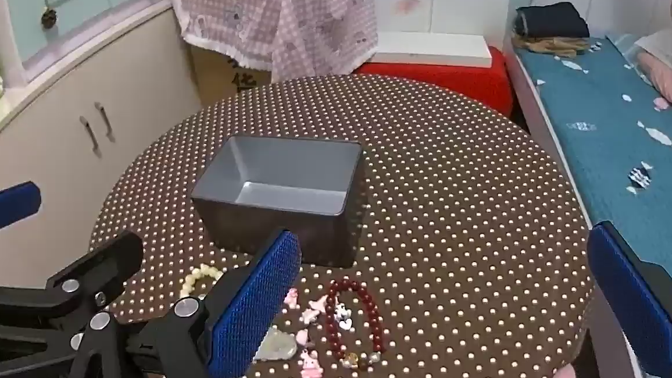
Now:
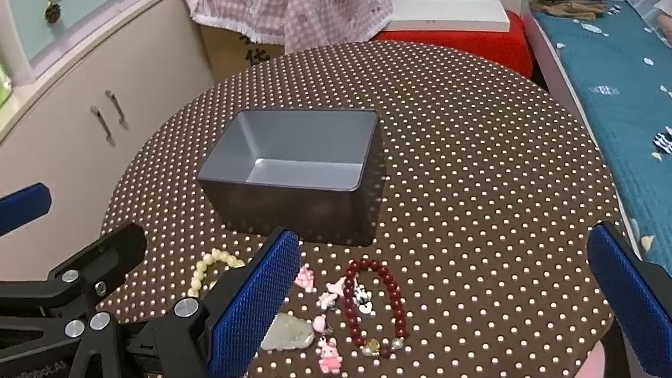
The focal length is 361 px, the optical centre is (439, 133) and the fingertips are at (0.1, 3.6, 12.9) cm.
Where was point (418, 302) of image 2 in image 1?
[395, 320]
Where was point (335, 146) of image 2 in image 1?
[319, 174]
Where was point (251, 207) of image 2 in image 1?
[239, 226]
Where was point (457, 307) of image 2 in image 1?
[431, 326]
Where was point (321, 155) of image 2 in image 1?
[306, 182]
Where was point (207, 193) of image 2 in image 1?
[198, 211]
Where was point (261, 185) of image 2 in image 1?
[249, 207]
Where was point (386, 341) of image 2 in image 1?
[364, 355]
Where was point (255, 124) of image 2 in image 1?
[245, 149]
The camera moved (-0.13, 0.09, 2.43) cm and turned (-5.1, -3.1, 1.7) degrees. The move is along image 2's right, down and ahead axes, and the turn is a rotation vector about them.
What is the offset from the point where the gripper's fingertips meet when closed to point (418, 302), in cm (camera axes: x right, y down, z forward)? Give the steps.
Match in image 1: (395, 320)
Lens distortion: too large to triangulate
Depth ≈ 24.4 cm
Right of the camera ≈ -1.5 cm
Down from the camera ≈ 12.4 cm
Offset = (right, down, depth) - fingertips = (-1.5, 12.4, 24.4) - (0.1, 3.6, 12.9) = (-1.6, 8.8, 11.5) cm
Between the fingers? no
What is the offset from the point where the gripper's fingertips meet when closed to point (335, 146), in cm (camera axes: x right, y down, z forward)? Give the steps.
Match in image 1: (319, 174)
Lens distortion: small
Corrected for the turn = (319, 174) rotated by (5.1, 3.1, -1.7) degrees = (342, 144)
Shift in x = 342 - 335 = 7 px, too small to triangulate
Depth ≈ 33.6 cm
Right of the camera ≈ -10.0 cm
Down from the camera ≈ 1.2 cm
Offset = (right, down, depth) - fingertips = (-10.0, 1.2, 33.6) - (0.1, 3.6, 12.9) = (-10.1, -2.4, 20.7) cm
Between the fingers? no
